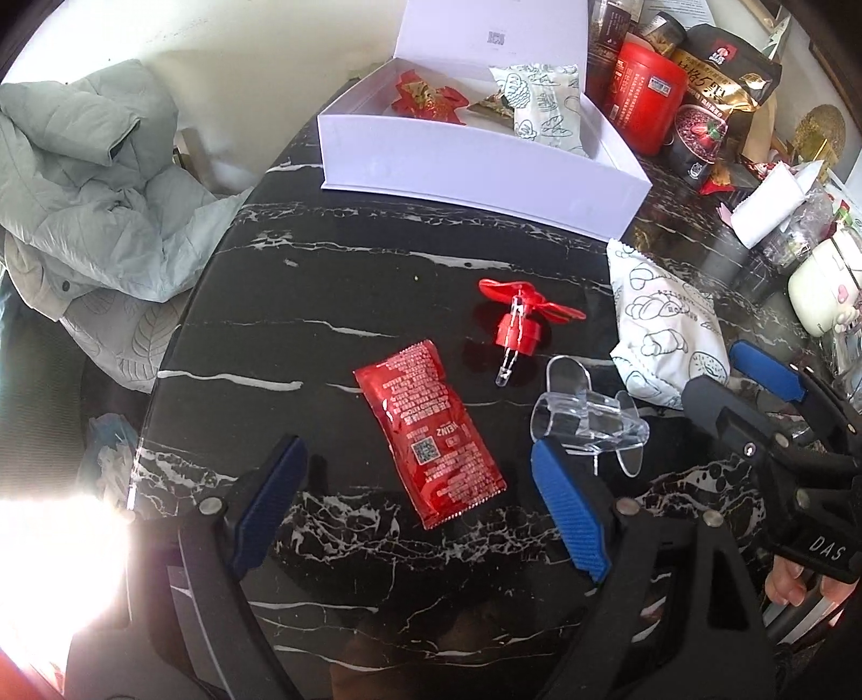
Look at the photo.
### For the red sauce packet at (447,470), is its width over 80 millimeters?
no

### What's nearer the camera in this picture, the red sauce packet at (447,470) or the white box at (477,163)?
Should be the red sauce packet.

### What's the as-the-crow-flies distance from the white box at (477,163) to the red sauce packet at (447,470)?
Somewhere around 17.4 centimeters.

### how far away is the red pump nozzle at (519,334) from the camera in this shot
Close to 14.0 centimeters.

